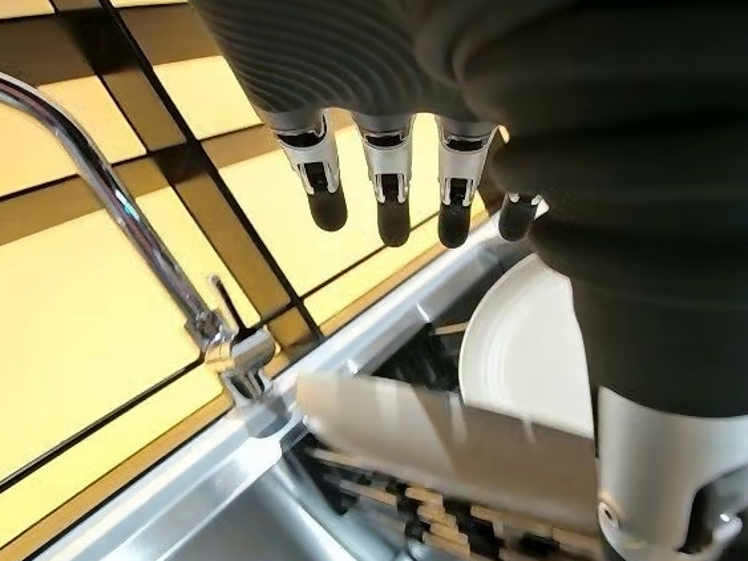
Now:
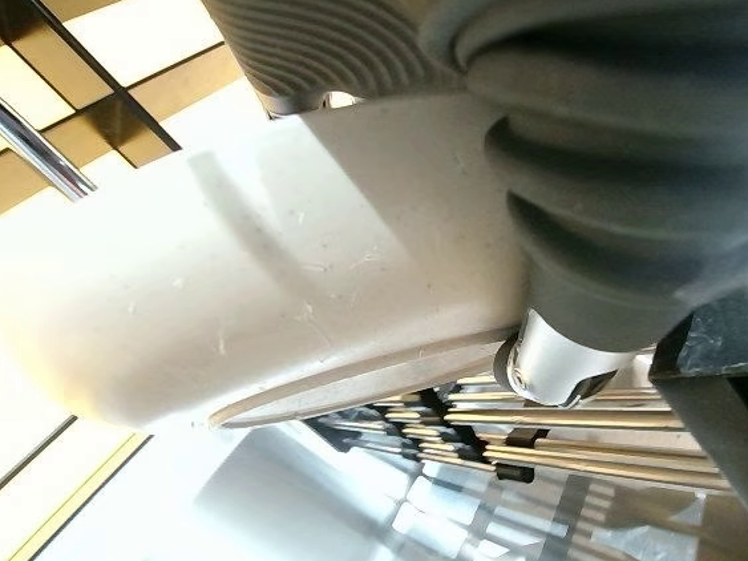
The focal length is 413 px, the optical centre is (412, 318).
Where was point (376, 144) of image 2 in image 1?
moved
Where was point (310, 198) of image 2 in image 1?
moved
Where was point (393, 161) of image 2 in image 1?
moved
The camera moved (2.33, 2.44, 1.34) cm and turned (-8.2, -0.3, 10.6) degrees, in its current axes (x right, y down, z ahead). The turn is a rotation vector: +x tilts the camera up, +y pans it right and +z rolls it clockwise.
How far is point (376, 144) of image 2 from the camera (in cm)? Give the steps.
Same point in image 1: it moved, so can't triangulate
Estimated depth ~ 8.3 cm
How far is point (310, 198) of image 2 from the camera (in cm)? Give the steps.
Same point in image 1: it moved, so can't triangulate
Estimated depth ~ 8.6 cm
